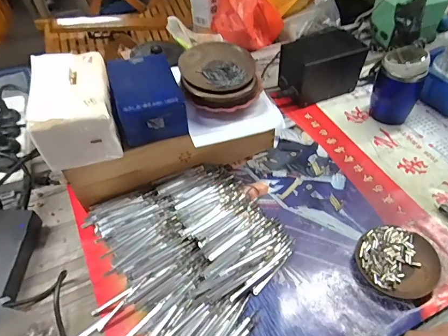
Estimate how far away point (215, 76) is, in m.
0.559
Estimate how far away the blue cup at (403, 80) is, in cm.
72.3
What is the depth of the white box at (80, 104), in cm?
50.9
